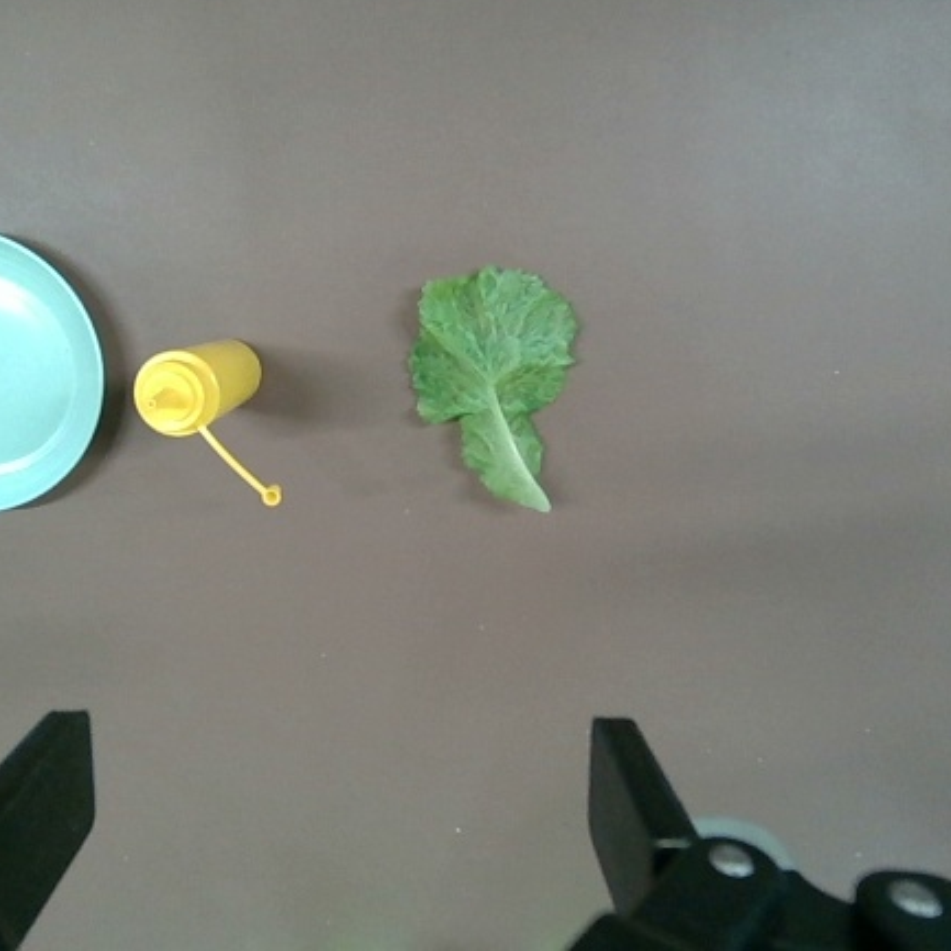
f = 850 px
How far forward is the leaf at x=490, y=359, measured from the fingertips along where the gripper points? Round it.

43 cm.

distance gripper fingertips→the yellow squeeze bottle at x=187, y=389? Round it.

32 cm.

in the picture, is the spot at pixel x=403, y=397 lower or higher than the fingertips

Higher.

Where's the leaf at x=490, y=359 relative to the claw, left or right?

Right.

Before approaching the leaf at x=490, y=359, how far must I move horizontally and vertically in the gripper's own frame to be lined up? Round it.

7 cm right, then 6 cm up.

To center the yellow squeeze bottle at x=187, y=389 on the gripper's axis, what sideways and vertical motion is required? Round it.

10 cm left, then 5 cm up.

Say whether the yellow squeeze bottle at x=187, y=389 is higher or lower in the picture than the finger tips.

Higher.

